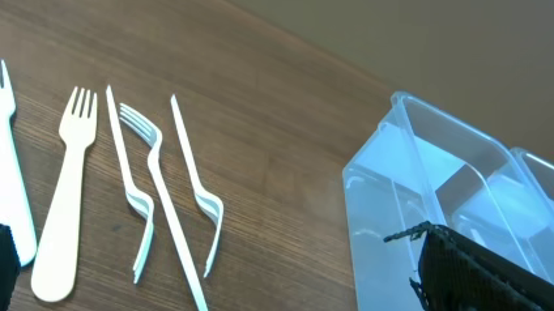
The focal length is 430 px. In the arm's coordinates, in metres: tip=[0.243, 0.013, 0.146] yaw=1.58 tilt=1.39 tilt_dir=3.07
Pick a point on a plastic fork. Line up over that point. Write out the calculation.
Plastic fork: at (55, 265)
Going straight down, the gripper lands: below the image
Offset right in the image ≈ -0.025 m
Offset up in the image ≈ 0.072 m
Image right, in the arm's axes = (cos(yaw), sin(yaw)) = (cos(1.58), sin(1.58)) = (-0.009, 1.000)
Image up, in the arm's axes = (-sin(yaw), cos(yaw)) = (-1.000, -0.009)
Move = offset right · image right + offset up · image up = -0.025 · (-0.009, 1.000) + 0.072 · (-1.000, -0.009) = (-0.072, -0.026) m
New position = tip + move = (0.243, 0.013) + (-0.072, -0.026) = (0.171, -0.013) m
Distance to move = √((-0.072)² + (-0.026)²) = 0.077 m
Already lined up (within 0.02 m)? 0.077 ≥ 0.02, so no
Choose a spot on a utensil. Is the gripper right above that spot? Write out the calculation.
Utensil: at (209, 203)
Going straight down, the gripper lands: below the image
Offset right in the image ≈ 0.065 m
Offset up in the image ≈ 0.145 m
Image right, in the arm's axes = (cos(yaw), sin(yaw)) = (cos(1.58), sin(1.58)) = (-0.009, 1.000)
Image up, in the arm's axes = (-sin(yaw), cos(yaw)) = (-1.000, -0.009)
Move = offset right · image right + offset up · image up = 0.065 · (-0.009, 1.000) + 0.145 · (-1.000, -0.009) = (-0.146, 0.064) m
New position = tip + move = (0.243, 0.013) + (-0.146, 0.064) = (0.097, 0.077) m
Distance to move = √((-0.146)² + 0.064²) = 0.159 m
Lined up (within 0.02 m)? 0.159 ≥ 0.02, so no
